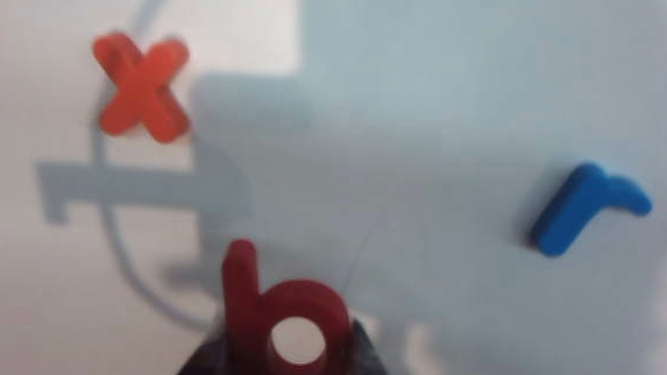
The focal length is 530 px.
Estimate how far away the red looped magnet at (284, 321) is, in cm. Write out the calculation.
True size ~ 2.2 cm
Endpoints: (226, 321), (348, 321)
Size in pixels = 348 - 226 = 122 px
Depth = focal length * true size / size in pixels = 530 * 2.2 / 122 = 9.6 cm
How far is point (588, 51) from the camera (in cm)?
11.2
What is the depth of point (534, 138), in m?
0.120
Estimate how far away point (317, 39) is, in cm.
11.7
